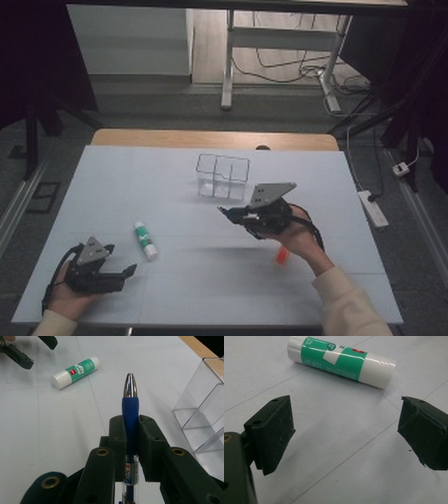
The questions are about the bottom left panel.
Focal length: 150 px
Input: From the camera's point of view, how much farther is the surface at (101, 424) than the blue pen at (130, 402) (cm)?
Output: 14.3 centimeters
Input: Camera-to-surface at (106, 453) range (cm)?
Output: 7.0 centimeters
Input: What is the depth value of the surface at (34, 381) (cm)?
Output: 28.3 centimeters
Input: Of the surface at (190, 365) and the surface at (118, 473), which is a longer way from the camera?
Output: The surface at (190, 365)
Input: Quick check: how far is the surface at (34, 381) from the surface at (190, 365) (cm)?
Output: 34.3 centimeters
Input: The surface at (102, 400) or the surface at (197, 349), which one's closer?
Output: The surface at (102, 400)
